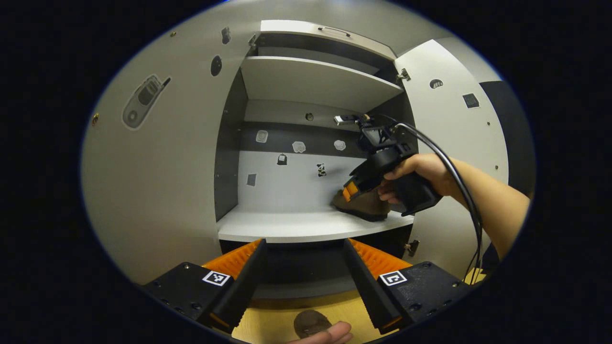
Relative to the camera, point 309,131 sits at a depth of fifty-one centimetres.
The picture puts point 372,95 at a depth of forty-two centimetres.
From the lens, point 271,71 is about thirty-two centimetres away.
Measured from the camera, point 191,117 is twelve centimetres away.
Point 256,158 and point 209,80 differ in depth, and the closer of them is point 209,80.
The estimated depth of point 322,83 from the camera is thirty-eight centimetres.
